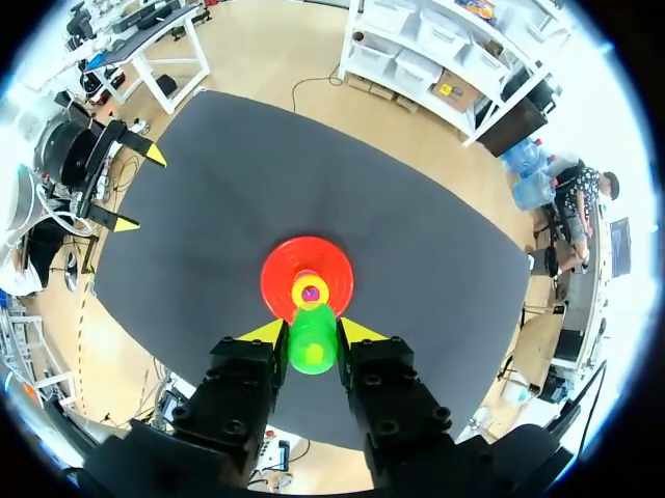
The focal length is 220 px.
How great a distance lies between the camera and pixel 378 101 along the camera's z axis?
128.7cm

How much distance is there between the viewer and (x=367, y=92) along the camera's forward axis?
4.259ft

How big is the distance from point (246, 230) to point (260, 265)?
0.073 m

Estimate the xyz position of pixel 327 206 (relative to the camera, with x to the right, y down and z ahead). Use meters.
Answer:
(0.015, -0.070, 0.433)

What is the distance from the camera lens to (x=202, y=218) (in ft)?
1.350

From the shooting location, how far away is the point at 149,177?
0.413 metres

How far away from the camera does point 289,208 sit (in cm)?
42.7

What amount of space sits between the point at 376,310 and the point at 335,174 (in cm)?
29.0

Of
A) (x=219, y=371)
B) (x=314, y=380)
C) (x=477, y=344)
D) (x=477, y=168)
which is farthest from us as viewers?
(x=477, y=168)

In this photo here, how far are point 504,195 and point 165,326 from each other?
2.031m

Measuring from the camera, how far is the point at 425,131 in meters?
1.257

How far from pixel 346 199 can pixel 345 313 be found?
22.6 cm

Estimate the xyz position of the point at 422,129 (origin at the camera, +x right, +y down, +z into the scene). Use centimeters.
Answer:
(70.7, -78.5, 125.8)

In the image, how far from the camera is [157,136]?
1265mm

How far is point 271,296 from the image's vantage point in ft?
1.248

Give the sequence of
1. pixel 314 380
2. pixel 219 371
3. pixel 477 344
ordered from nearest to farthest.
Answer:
pixel 219 371, pixel 314 380, pixel 477 344

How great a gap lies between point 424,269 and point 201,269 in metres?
0.463

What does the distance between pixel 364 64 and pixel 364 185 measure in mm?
1301

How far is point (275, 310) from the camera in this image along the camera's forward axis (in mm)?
377

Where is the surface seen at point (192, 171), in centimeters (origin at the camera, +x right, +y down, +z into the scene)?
(-29.1, -16.2, 42.3)

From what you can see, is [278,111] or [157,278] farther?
[278,111]

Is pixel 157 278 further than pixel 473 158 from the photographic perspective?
No
